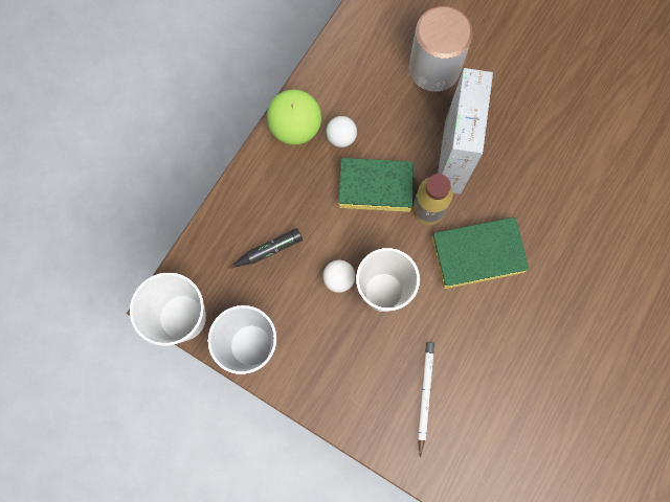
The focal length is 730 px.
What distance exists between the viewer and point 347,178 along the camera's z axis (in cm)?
98.1

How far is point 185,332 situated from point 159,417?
688 mm

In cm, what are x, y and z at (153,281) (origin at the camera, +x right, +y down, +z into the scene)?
(-22.4, 3.8, 90.0)

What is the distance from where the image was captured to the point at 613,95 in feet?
3.38

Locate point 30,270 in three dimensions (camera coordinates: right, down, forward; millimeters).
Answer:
(-685, 44, 1649)

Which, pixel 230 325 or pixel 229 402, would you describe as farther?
pixel 229 402

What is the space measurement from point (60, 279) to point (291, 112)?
0.92 m

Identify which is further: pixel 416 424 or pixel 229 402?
pixel 229 402

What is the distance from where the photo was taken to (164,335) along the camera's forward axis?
0.95 metres

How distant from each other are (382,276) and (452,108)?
0.24 m

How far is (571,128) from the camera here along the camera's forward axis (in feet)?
3.35

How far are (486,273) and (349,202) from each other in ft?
0.67

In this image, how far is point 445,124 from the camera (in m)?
1.01

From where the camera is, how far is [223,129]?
1716 mm

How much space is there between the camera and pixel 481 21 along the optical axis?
1.06m

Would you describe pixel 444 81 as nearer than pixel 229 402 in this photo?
Yes

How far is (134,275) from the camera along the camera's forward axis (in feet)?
5.39

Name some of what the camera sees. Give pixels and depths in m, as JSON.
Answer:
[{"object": "cup", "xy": [242, 339], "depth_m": 0.959}, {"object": "pen", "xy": [425, 395], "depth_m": 0.933}, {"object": "ball", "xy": [338, 276], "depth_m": 0.936}]
